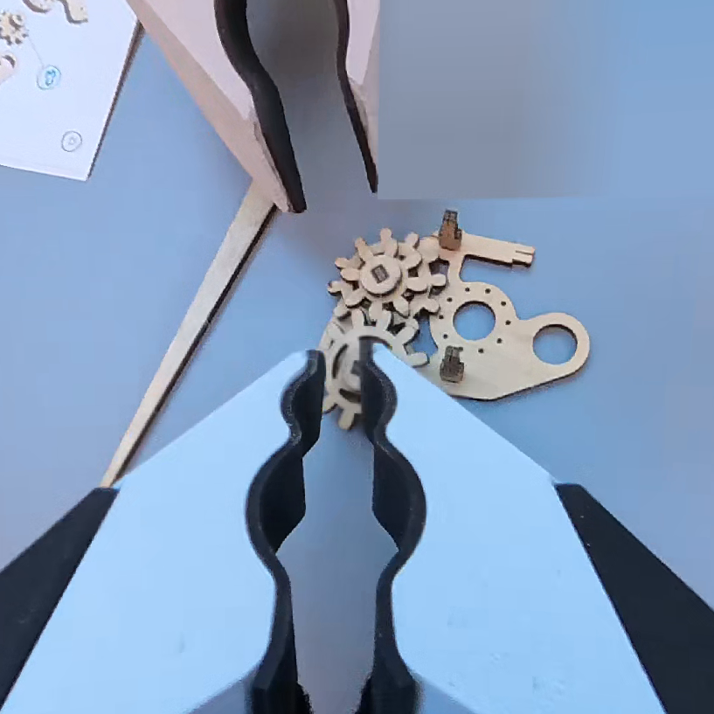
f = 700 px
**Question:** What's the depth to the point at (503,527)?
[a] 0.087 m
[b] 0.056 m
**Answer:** a

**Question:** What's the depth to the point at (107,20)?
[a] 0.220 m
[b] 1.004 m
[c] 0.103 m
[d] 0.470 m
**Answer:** a

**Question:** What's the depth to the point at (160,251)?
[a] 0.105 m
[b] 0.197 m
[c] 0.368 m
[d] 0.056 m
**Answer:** b

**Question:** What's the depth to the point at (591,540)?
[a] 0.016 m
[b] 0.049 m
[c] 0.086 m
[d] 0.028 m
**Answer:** c

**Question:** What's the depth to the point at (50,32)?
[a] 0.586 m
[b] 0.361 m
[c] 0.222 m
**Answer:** c

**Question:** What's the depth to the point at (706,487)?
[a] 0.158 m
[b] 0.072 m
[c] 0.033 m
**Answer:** a

